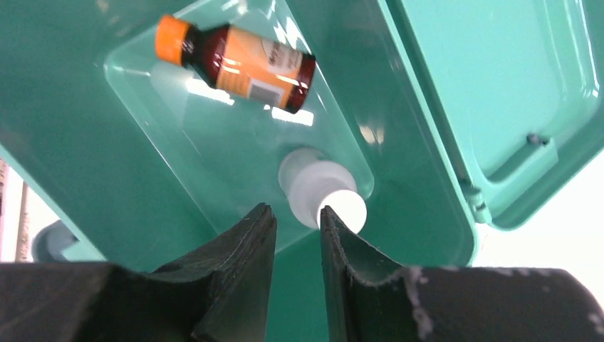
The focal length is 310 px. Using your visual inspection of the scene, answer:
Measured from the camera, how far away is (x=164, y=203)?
208 millimetres

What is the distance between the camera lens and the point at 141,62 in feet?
0.727

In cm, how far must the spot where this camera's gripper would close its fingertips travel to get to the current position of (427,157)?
7.7

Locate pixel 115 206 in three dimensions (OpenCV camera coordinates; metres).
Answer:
(-0.097, 0.016, 0.156)

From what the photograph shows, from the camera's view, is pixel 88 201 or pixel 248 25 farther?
pixel 248 25

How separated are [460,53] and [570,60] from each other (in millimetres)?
91

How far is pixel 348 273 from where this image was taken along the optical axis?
0.069 meters

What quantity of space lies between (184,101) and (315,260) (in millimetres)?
159

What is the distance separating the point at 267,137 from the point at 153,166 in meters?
0.087

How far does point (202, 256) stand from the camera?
8.4cm

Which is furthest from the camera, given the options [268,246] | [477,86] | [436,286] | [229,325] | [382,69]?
[477,86]

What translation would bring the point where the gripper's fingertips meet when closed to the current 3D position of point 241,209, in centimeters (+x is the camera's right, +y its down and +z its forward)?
(-5.0, 1.4, 11.3)

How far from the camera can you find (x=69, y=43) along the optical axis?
0.564ft

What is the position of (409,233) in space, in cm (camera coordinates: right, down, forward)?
(7.1, 4.0, 21.1)

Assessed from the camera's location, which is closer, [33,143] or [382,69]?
[33,143]

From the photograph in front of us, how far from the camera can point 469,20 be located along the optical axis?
180 mm

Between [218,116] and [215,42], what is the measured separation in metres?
0.064

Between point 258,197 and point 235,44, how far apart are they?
12.4 centimetres

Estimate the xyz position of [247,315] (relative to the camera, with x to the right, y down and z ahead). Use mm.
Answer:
(-16, 39, 85)

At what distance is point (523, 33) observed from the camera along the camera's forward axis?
19.3 cm

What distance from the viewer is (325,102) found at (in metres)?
0.252

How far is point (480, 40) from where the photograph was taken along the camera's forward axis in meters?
0.184

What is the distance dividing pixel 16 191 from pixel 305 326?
0.239 metres

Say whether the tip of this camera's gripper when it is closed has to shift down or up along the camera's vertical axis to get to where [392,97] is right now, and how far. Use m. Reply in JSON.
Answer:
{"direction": "up", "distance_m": 0.058}

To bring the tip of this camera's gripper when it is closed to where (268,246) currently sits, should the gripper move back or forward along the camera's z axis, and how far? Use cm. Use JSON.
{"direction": "back", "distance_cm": 2.8}

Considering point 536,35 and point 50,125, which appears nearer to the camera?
point 50,125

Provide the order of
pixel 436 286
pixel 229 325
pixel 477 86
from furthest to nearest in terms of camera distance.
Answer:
pixel 477 86
pixel 229 325
pixel 436 286
